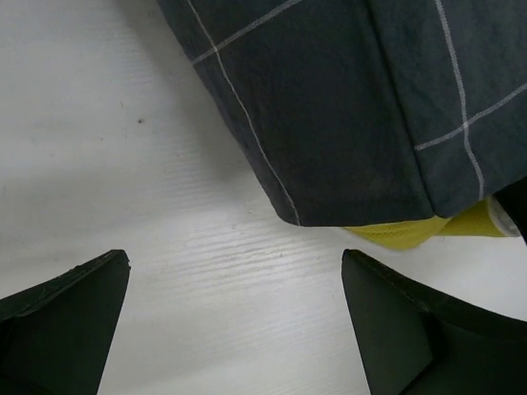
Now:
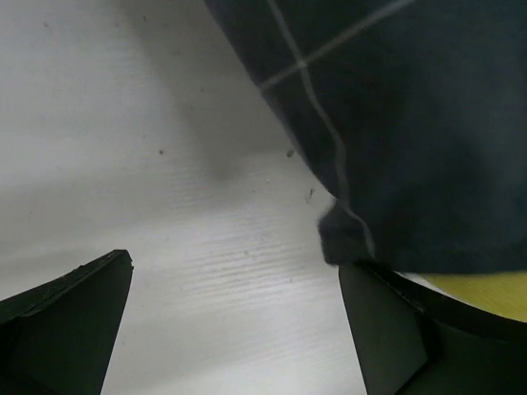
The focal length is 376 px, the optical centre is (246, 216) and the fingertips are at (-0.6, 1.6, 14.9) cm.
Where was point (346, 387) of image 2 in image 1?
[339, 364]
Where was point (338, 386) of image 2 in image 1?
[331, 364]
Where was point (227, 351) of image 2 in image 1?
[224, 341]
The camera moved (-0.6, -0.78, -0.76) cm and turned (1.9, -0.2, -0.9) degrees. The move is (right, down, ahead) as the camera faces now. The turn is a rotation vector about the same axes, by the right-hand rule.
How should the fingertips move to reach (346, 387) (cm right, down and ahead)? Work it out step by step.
Match in image 1: (339, 364)
Lens distortion: small
Corrected for the turn = (339, 364) rotated by (-1.9, 0.2, 0.9) degrees = (339, 380)
Parallax in x = 339 - 346 = -7 px, too small to triangulate
Estimated depth ≈ 25.9 cm
Right of the camera ≈ 7.0 cm
Down from the camera ≈ 11.9 cm
Offset = (right, down, depth) - fingertips = (7.0, 11.9, 25.9) - (-0.6, 1.6, 14.9) = (7.6, 10.3, 11.0) cm
Would closing now pinch that exact spot? no
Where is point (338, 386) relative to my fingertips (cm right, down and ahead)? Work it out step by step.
Match in image 1: (331, 364)
Lens distortion: small
Corrected for the turn = (331, 364) rotated by (-1.9, 0.2, 0.9) degrees = (331, 380)
Parallax in x = 331 - 338 = -7 px, too small to triangulate
Estimated depth ≈ 25.7 cm
Right of the camera ≈ 6.3 cm
Down from the camera ≈ 11.8 cm
Offset = (right, down, depth) - fingertips = (6.3, 11.8, 25.7) - (-0.6, 1.6, 14.9) = (6.9, 10.2, 10.8) cm
Would closing now pinch that exact spot? no
